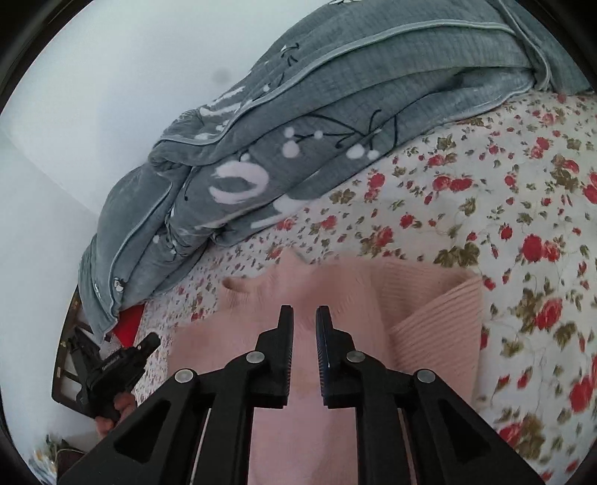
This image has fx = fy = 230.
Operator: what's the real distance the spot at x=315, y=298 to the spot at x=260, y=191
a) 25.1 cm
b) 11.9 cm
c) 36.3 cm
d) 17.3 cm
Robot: d
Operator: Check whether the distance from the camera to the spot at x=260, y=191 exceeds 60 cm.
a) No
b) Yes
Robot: a
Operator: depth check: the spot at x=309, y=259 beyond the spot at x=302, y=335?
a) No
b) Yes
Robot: b
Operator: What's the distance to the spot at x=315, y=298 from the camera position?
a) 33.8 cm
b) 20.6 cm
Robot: b
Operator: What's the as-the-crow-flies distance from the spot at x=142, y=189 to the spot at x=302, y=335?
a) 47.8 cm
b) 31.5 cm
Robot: a
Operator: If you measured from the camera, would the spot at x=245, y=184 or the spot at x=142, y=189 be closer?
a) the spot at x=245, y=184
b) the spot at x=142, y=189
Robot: a
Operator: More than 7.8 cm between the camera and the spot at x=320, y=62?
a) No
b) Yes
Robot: b
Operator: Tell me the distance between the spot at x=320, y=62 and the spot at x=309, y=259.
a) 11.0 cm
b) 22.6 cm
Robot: b
